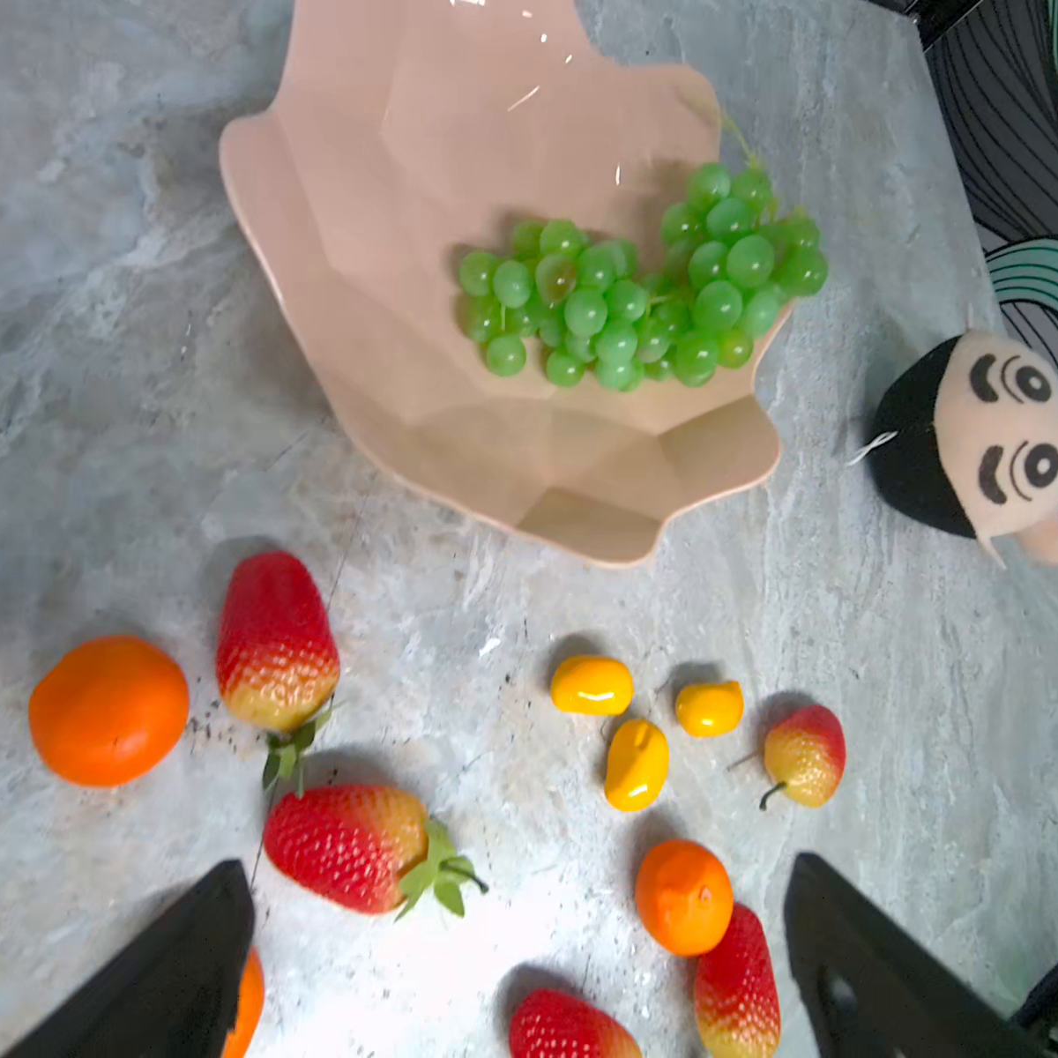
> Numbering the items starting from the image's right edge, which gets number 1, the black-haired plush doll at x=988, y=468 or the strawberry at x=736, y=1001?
the black-haired plush doll
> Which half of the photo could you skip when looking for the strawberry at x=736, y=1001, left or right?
left
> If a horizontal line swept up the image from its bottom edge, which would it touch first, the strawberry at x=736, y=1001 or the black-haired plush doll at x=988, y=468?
the strawberry
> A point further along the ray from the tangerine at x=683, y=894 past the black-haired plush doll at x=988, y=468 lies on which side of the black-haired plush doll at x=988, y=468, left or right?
right
